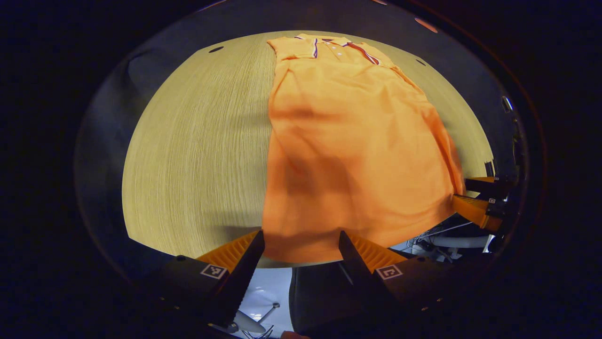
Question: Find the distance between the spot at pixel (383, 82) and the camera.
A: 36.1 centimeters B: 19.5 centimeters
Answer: B

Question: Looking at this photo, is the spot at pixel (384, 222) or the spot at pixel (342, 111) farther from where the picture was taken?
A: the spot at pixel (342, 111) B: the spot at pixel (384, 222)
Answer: A

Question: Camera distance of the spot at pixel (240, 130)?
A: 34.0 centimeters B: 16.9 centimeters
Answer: B

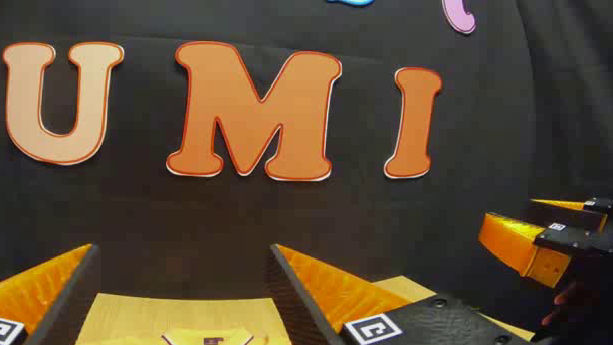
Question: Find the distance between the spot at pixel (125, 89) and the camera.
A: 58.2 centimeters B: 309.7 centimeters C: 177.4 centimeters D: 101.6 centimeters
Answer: A

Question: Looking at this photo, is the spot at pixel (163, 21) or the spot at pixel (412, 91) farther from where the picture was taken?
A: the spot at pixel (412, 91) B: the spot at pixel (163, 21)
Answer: A

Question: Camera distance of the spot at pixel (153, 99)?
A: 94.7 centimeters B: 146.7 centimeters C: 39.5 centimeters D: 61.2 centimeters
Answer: D

